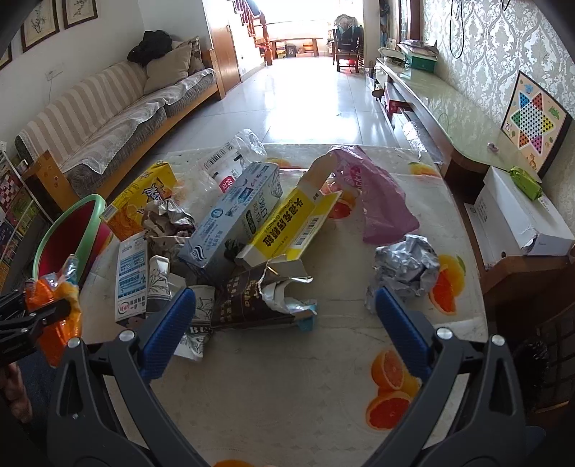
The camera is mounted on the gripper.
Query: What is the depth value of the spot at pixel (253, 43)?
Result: About 2492 mm from the camera.
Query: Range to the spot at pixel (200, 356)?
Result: About 161 mm from the camera.
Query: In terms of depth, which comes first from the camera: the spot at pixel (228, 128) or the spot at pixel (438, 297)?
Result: Going with the spot at pixel (438, 297).
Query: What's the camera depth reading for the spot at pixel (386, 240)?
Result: Roughly 221 mm from the viewpoint.
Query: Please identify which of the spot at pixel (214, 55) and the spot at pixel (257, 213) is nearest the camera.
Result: Should be the spot at pixel (257, 213).
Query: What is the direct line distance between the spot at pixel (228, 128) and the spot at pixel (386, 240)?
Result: Best guess: 1509 mm.
